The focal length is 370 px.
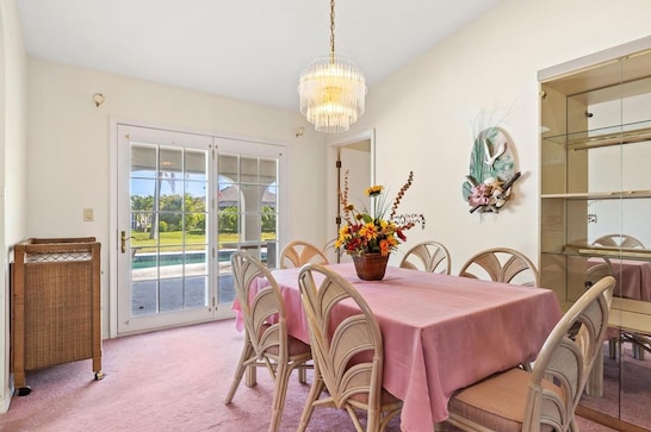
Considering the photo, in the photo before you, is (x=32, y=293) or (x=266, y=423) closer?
(x=266, y=423)

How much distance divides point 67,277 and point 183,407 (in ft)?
3.94

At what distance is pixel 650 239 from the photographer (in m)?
2.08

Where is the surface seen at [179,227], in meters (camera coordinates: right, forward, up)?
(-1.50, 3.86, -0.13)

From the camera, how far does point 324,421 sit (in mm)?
2075

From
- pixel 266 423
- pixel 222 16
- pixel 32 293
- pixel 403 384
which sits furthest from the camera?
pixel 222 16

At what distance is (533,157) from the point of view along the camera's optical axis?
275 cm

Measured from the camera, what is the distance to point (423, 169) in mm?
3624

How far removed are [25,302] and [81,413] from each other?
2.70 feet

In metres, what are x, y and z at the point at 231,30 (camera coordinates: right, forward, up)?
(-0.77, 3.10, 1.53)

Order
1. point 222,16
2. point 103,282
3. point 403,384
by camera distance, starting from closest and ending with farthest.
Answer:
point 403,384 < point 222,16 < point 103,282

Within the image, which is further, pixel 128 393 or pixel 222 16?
pixel 222 16

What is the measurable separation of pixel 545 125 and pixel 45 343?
365cm

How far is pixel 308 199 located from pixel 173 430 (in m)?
3.13

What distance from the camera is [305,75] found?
2466 millimetres

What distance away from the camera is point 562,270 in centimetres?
247

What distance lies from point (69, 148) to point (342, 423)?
3227 mm

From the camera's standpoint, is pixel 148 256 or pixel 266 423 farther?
pixel 148 256

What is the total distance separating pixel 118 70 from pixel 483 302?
11.9 ft

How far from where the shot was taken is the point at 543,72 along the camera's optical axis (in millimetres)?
2400

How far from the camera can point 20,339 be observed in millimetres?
2376

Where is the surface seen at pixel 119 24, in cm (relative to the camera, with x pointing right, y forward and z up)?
(-157, 291, 147)

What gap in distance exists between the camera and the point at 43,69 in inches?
128
